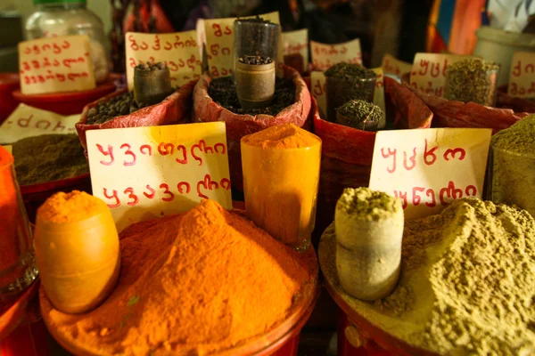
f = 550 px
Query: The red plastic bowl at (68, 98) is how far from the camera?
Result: The camera is separated from the red plastic bowl at (68, 98) by 36.8in.
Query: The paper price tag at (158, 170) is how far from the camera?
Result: The camera is separated from the paper price tag at (158, 170) by 23.9in.
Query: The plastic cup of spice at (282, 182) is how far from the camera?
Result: The camera is separated from the plastic cup of spice at (282, 182) by 21.5in.
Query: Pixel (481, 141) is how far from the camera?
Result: The camera is separated from pixel (481, 141) by 24.1in.
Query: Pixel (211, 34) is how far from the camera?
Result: The camera is separated from pixel (211, 34) by 32.6in.
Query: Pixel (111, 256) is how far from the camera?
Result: The camera is separated from pixel (111, 256) by 20.5in.
